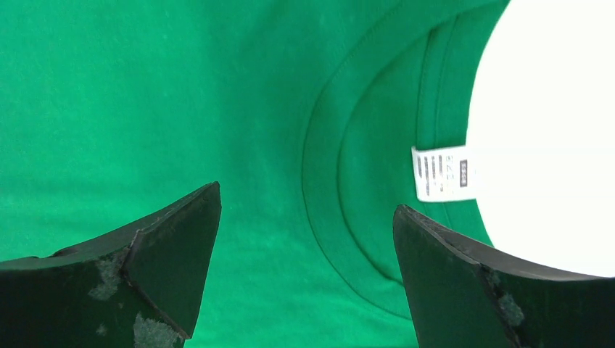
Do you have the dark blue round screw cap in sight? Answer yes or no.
No.
Do we move right or left to line up with the white label located at (442,174)?
Right.
how far from the collar located at (321,159) are the gripper tips right now
3.7 cm.
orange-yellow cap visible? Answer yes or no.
No.
